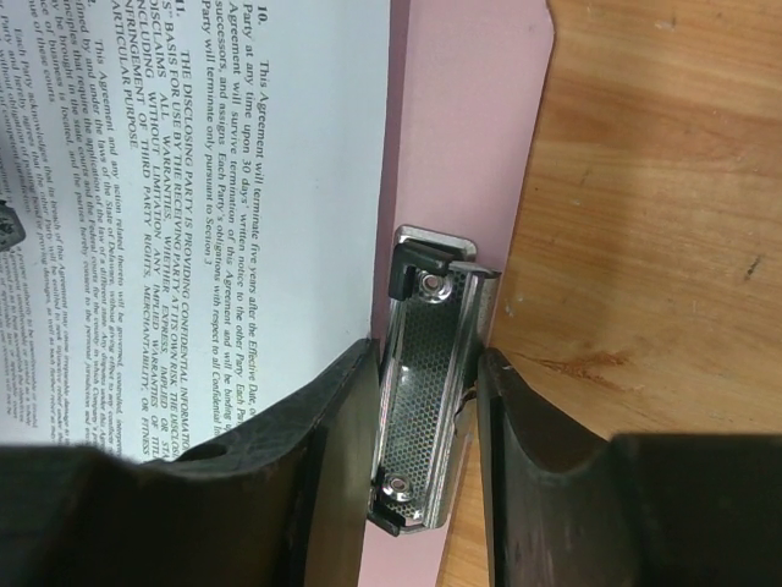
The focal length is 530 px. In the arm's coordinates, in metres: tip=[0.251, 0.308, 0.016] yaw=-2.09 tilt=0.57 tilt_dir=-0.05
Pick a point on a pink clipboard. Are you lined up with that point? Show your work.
Pink clipboard: pixel (463, 87)
Spot straight below the gripper: (441, 355)
Offset right in the picture ≈ 0.006 m
Offset up in the picture ≈ 0.070 m
Picture right, in the arm's axes = (cos(yaw), sin(yaw)) = (cos(-2.09), sin(-2.09)) = (-0.496, -0.868)
Picture up, in the arm's axes = (-sin(yaw), cos(yaw)) = (0.868, -0.496)
Move = offset right × picture right + offset up × picture up = 0.006 × (-0.496, -0.868) + 0.070 × (0.868, -0.496) = (0.058, -0.040) m
Target = tip + move = (0.251, 0.308) + (0.058, -0.040) = (0.309, 0.268) m
Length of the move = √(0.058² + (-0.040)²) = 0.070 m
Lined up (within 0.02 m)? 0.070 ≥ 0.02, so no
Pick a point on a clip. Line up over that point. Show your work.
Clip: pixel (424, 393)
Spot straight below the gripper: (441, 355)
Offset right in the picture ≈ -0.004 m
Offset up in the picture ≈ -0.011 m
Picture right, in the arm's axes = (cos(yaw), sin(yaw)) = (cos(-2.09), sin(-2.09)) = (-0.496, -0.868)
Picture up, in the arm's axes = (-sin(yaw), cos(yaw)) = (0.868, -0.496)
Move = offset right × picture right + offset up × picture up = -0.004 × (-0.496, -0.868) + (-0.011) × (0.868, -0.496) = (-0.008, 0.009) m
Target = tip + move = (0.251, 0.308) + (-0.008, 0.009) = (0.243, 0.317) m
Length of the move = √((-0.008)² + 0.009²) = 0.012 m
Lined up before the move (within 0.02 m)? 0.012 < 0.02, so yes
